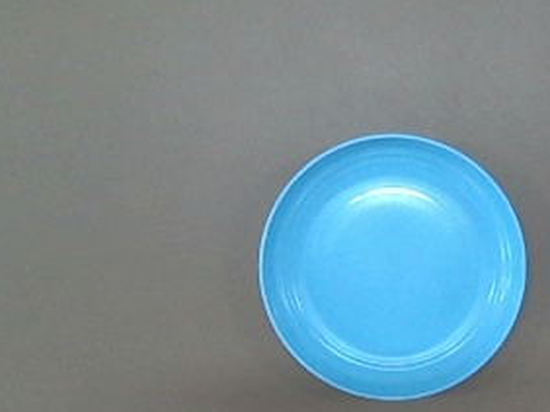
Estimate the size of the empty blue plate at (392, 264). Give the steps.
Actual size ≈ 19.7 cm
Edge pixels: (258, 267), (525, 267)
Apparent size = 525 - 258 = 267 px
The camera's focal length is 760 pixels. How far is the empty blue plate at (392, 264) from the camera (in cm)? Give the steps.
Depth = focal length × actual size / apparent size = 760 × 19.7 / 267 = 56.1 cm
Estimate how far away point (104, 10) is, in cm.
57.2
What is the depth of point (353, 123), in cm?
57.5
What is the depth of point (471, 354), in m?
0.57
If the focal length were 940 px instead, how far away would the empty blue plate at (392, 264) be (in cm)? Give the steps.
Depth = focal length × actual size / apparent size = 940 × 19.7 / 267 = 69.4 cm
